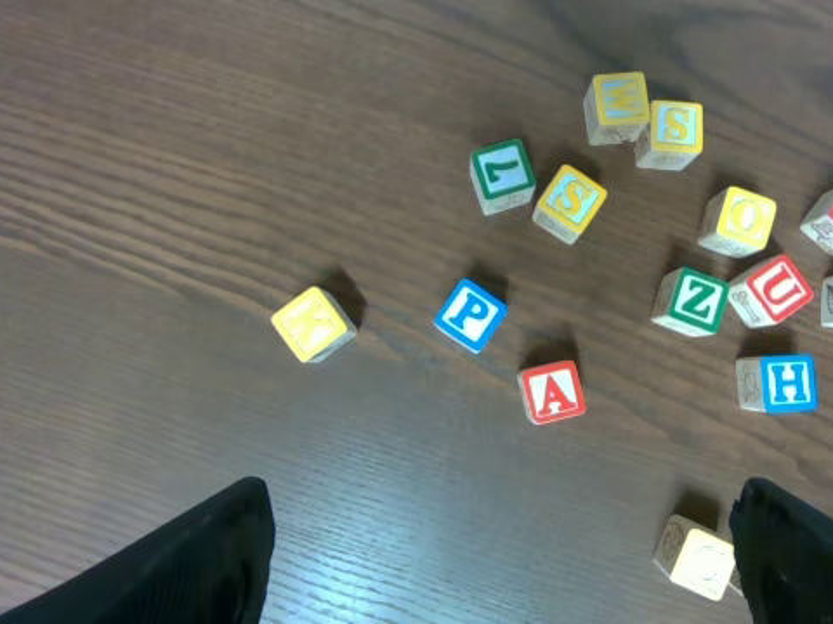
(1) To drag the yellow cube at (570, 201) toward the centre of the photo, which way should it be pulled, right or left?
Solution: left
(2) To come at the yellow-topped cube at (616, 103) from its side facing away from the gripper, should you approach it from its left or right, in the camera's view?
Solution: right
